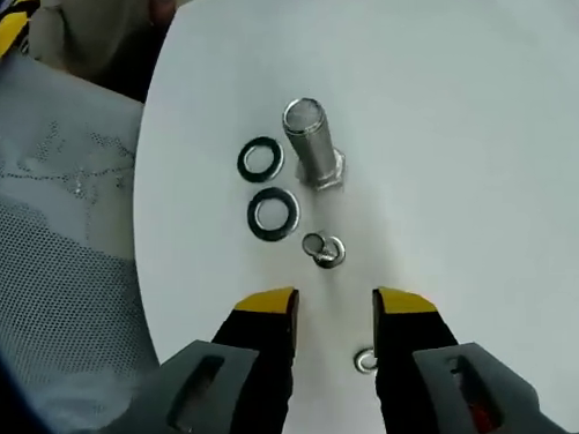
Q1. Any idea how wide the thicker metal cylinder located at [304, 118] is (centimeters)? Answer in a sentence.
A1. The thicker metal cylinder located at [304, 118] has a width of 1.8 cm.

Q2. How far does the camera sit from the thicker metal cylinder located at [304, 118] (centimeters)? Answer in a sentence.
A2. The distance from the camera to the thicker metal cylinder located at [304, 118] is 9.8 cm.

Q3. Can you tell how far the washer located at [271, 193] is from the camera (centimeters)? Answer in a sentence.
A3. Relative to the camera, the washer located at [271, 193] sits at a depth of 15.8 cm.

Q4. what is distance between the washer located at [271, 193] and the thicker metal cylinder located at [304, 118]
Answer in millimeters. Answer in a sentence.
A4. The 3D distance between the washer located at [271, 193] and the thicker metal cylinder located at [304, 118] comes to 74 mm.

